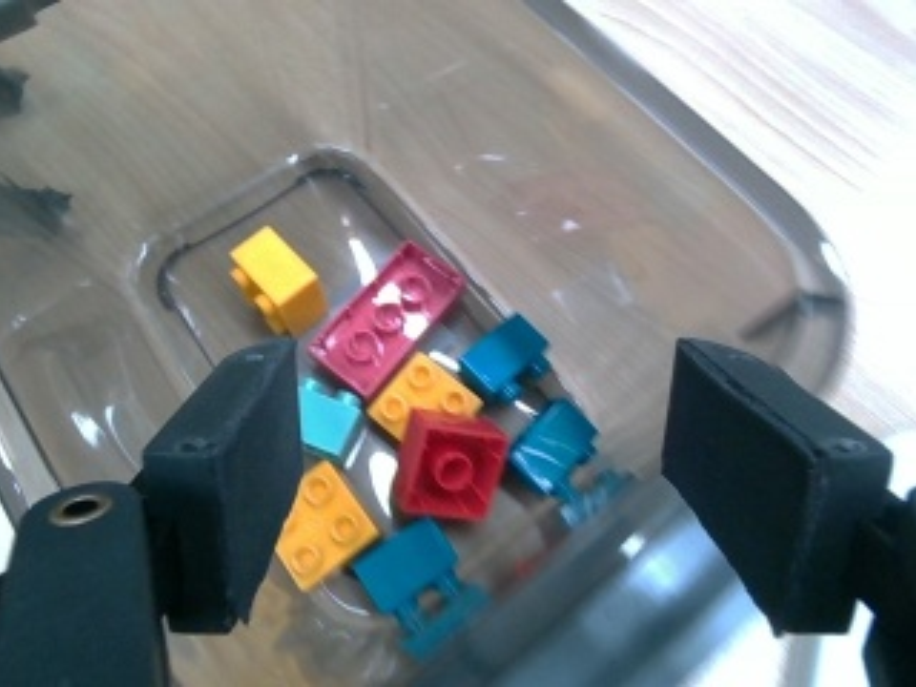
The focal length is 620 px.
- Where should a robot be, right or left of the yellow brick near (276, 279), to pull it away from the side edge of the picture it's nearest?
- Right
- If the yellow brick near (276, 279) must end up exactly halfway across the photo, which way does it travel, left or right?
- Right
